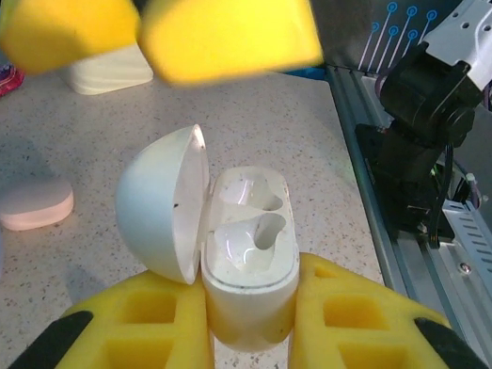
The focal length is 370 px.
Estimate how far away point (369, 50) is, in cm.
67.5
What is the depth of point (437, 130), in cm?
35.4
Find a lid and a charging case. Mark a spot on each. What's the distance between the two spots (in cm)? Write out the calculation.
Lid: at (163, 185), depth ≈ 6.7 cm
Charging case: at (177, 223), depth ≈ 6.5 cm
Difference in the image plane ≈ 0.7 cm
Depth difference = 6.7 - 6.5 = 0.2 cm
Distance = √(difference in the image plane² + depth difference²) = √(0.7² + 0.2²) = 0.7 cm
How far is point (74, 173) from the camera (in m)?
0.364
